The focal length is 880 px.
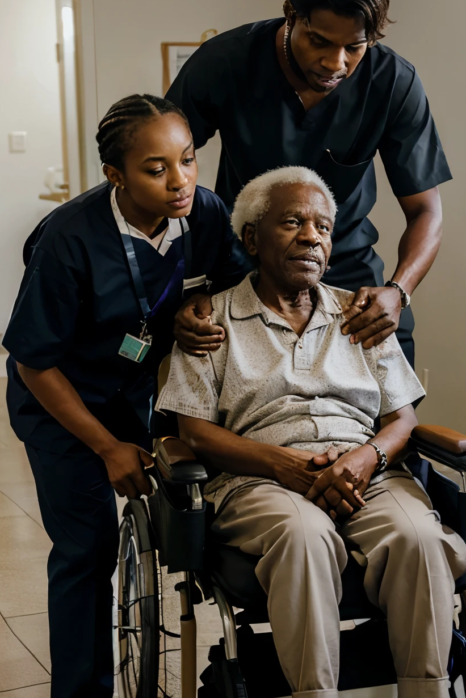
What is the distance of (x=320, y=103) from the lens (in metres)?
1.87

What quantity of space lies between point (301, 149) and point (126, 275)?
1.68 feet

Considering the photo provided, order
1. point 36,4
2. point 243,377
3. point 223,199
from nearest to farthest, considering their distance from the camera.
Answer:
1. point 243,377
2. point 223,199
3. point 36,4

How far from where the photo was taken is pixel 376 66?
1879 millimetres

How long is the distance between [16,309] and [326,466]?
65 centimetres

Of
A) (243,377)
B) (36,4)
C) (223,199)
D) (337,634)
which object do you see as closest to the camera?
(337,634)

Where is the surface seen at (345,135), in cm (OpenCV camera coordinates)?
(24, -46, 190)

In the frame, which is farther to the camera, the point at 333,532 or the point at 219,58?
the point at 219,58

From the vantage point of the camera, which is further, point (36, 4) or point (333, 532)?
point (36, 4)

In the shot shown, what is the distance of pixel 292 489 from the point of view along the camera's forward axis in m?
1.57

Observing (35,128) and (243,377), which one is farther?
(35,128)

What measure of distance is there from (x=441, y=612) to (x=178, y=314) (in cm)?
72

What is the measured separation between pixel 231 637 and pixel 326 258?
716 millimetres

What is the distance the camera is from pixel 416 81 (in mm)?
1924

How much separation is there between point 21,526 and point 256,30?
2032mm

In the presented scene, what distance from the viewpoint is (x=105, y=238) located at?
1.67 meters

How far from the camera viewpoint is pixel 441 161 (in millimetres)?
2003

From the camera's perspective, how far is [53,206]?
6565 millimetres

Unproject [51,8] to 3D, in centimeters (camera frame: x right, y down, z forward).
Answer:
(-132, -249, 642)

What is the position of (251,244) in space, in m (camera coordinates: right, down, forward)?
(0.04, -0.21, 1.73)

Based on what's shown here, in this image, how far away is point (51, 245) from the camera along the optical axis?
5.36 ft

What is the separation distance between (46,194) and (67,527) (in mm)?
5084

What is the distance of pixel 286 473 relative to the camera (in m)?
1.57
